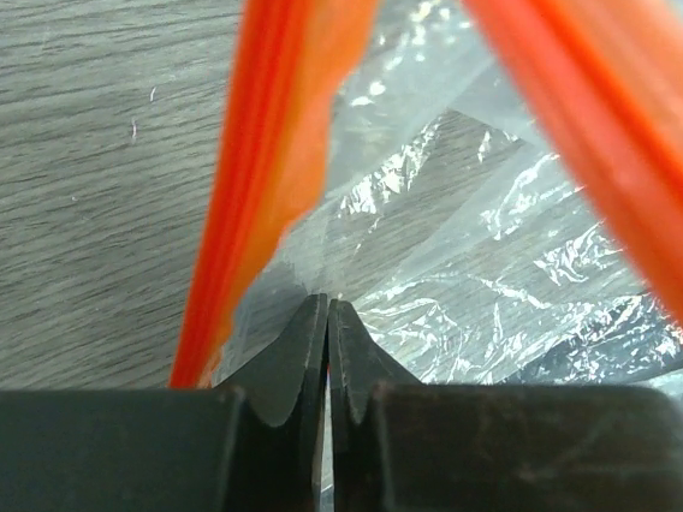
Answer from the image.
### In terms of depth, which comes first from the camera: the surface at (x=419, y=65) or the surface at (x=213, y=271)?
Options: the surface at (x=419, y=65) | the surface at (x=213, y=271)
the surface at (x=213, y=271)

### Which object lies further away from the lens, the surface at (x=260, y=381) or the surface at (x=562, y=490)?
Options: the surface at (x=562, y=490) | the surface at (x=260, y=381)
the surface at (x=260, y=381)

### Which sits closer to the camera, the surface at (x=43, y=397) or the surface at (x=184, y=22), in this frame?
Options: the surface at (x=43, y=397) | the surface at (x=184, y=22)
the surface at (x=43, y=397)

